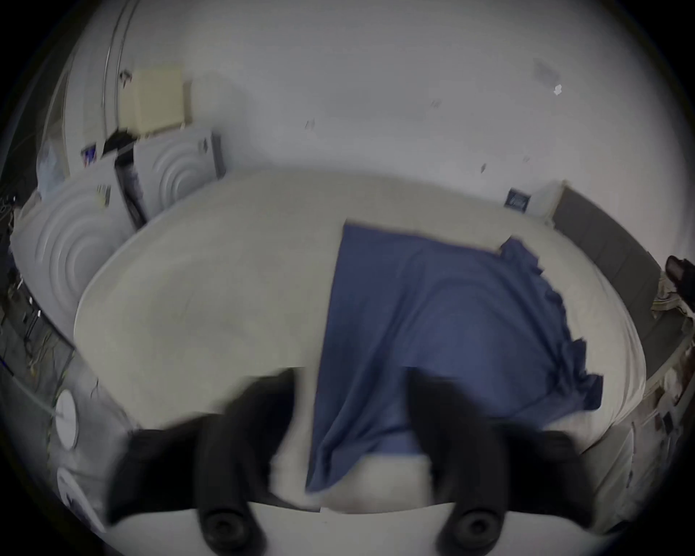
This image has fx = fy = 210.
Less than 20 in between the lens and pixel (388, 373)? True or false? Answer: true
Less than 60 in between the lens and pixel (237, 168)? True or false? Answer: true
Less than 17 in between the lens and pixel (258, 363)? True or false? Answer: true
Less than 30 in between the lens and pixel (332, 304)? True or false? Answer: true
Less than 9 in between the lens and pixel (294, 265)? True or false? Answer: false
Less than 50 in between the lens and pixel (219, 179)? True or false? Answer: true
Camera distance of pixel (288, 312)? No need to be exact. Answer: roughly 12 in
